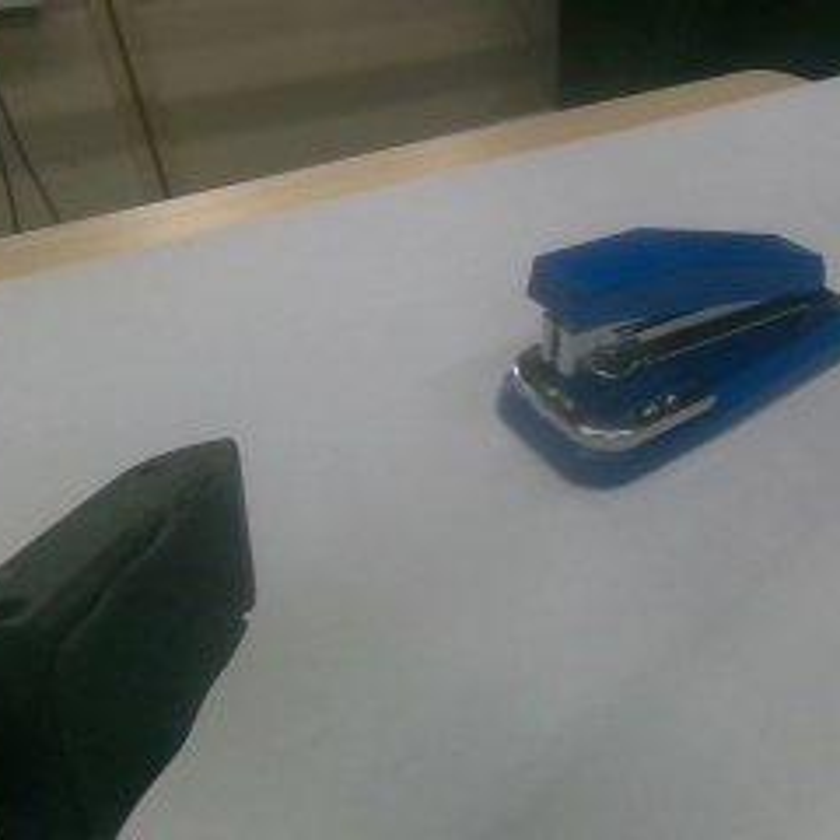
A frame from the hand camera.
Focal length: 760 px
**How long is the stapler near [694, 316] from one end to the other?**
11.2 centimeters.

